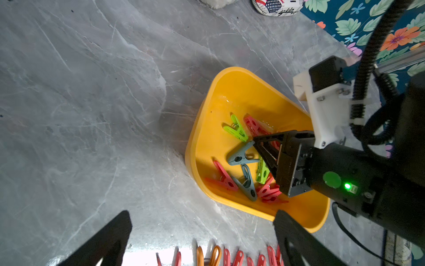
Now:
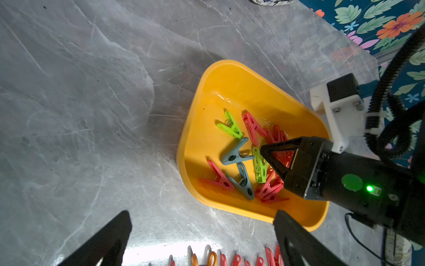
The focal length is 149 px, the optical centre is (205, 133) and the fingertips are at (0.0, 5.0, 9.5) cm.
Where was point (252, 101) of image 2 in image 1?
[256, 106]
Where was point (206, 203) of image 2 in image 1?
[213, 198]
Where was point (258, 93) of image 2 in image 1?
[263, 98]
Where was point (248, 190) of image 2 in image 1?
[251, 191]
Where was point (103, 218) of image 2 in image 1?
[116, 206]
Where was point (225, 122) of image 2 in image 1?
[232, 125]
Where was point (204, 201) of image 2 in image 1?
[210, 195]
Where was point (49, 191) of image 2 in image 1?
[69, 178]
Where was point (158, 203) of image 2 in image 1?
[167, 195]
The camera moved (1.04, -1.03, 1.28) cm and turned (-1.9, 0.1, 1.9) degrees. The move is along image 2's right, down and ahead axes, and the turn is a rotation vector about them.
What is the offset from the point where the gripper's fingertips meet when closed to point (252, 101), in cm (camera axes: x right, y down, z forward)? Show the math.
Match in image 1: (256, 106)
Lens distortion: small
With the camera's turn undone = (256, 106) rotated by (1.9, -0.1, -1.9) degrees = (255, 99)
Disparity in x = 255 - 252 = 3 px, too small to triangulate
Estimated depth ~ 24.1 cm
Right of the camera ~ 7.5 cm
Down from the camera ~ -4.8 cm
From the fingertips = (right, down, depth) - fingertips = (7.5, -4.8, 24.1) - (0.0, 5.0, 9.5) = (7.5, -9.8, 14.6) cm
Between the fingers? no
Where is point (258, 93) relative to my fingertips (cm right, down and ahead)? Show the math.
Match in image 1: (263, 98)
Lens distortion: small
With the camera's turn undone = (263, 98) rotated by (1.9, -0.1, -1.9) degrees = (262, 91)
Disparity in x = 262 - 258 = 4 px, too small to triangulate
Estimated depth ~ 22.2 cm
Right of the camera ~ 7.9 cm
Down from the camera ~ -5.6 cm
From the fingertips = (right, down, depth) - fingertips = (7.9, -5.6, 22.2) - (0.0, 5.0, 9.5) = (7.9, -10.6, 12.7) cm
Between the fingers? no
